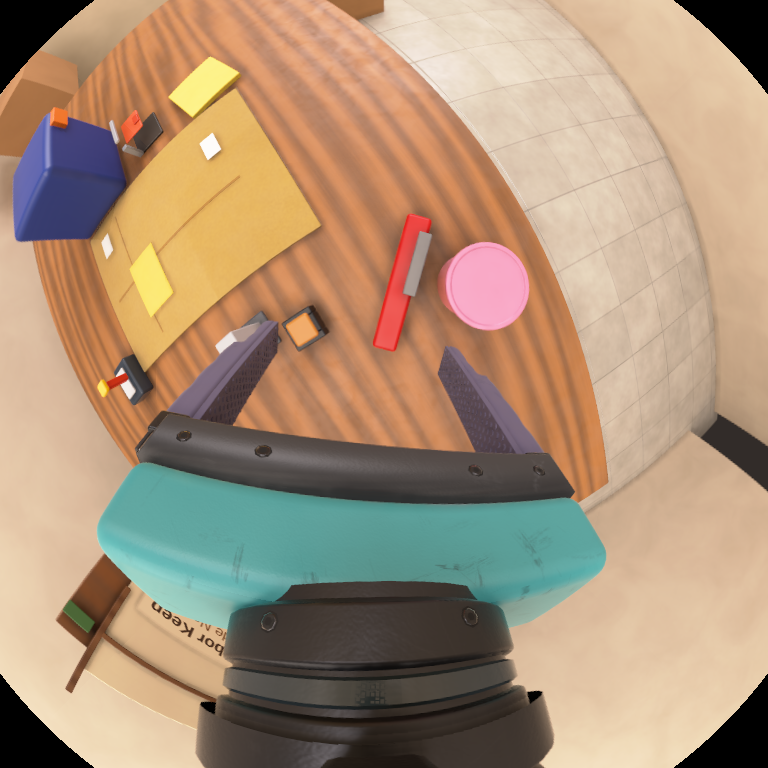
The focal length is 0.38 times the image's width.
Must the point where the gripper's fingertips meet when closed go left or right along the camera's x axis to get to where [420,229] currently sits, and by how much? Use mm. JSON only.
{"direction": "right", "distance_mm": 66}

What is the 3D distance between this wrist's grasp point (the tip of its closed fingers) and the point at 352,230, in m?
0.26

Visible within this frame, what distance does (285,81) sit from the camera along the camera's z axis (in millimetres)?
277

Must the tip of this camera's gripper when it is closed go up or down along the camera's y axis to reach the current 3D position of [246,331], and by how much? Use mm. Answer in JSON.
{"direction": "up", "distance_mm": 47}

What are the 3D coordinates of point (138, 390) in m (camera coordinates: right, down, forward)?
(-0.487, 0.013, 0.430)

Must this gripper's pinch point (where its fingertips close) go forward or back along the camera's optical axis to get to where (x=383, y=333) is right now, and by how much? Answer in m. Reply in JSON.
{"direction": "forward", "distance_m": 0.198}

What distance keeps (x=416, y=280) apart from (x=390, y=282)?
3.7 centimetres

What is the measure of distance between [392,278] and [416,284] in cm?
3.5

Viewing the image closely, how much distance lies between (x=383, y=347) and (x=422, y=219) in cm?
19.0

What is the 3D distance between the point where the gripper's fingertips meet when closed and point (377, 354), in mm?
234

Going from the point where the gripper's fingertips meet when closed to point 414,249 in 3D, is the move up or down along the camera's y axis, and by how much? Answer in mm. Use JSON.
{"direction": "up", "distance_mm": 152}

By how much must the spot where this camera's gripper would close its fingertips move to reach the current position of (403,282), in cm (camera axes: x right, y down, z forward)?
(4.3, -11.3, 17.3)

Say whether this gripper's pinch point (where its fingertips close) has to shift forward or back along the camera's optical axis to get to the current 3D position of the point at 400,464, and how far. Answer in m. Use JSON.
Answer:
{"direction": "back", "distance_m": 0.131}

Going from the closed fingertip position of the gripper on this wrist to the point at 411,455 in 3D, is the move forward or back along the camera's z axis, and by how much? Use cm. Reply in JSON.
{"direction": "back", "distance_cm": 12.7}

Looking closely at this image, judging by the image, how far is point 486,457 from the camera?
8.4 centimetres

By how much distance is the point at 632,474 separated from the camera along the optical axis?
55.64 inches

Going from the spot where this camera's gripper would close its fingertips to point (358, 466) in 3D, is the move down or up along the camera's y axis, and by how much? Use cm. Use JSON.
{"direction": "down", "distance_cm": 4.7}

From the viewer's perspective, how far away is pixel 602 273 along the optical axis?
3.367ft

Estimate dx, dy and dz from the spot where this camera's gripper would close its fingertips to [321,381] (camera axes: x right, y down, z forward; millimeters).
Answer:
(-83, 22, 250)

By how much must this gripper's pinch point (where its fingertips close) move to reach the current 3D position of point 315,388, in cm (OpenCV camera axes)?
(-9.4, 3.3, 25.4)
